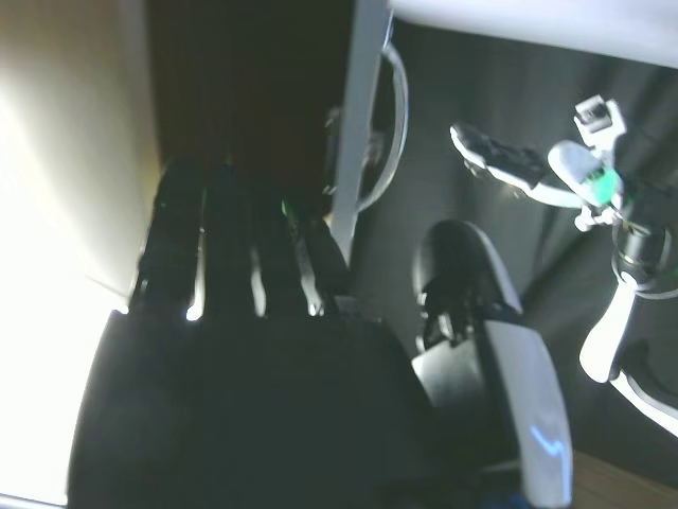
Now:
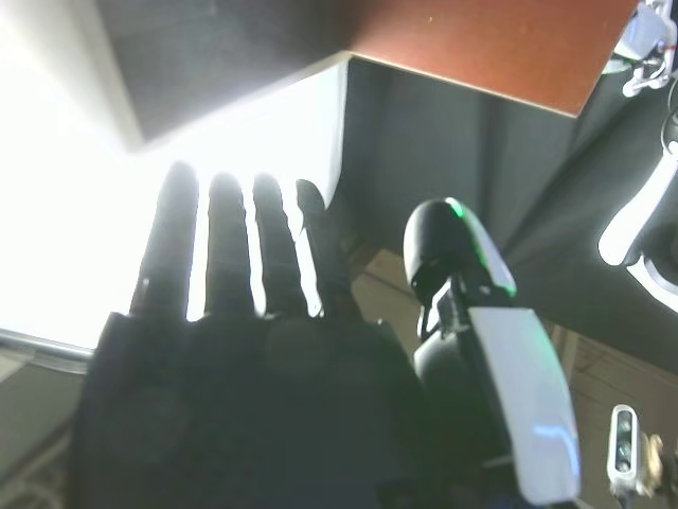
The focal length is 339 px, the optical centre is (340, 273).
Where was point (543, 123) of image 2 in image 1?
[514, 249]
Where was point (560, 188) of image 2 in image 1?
[534, 306]
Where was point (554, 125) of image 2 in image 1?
[523, 251]
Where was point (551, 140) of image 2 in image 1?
[522, 264]
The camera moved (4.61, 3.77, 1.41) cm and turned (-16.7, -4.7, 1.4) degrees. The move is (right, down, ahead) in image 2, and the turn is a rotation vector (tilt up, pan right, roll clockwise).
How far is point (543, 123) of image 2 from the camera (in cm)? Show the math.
In image 1: (514, 249)
Lens distortion: too large to triangulate
Depth by eye ≈ 84.8 cm
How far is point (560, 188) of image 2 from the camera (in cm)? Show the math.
In image 1: (534, 306)
Lens distortion: too large to triangulate
Depth by eye ≈ 92.8 cm
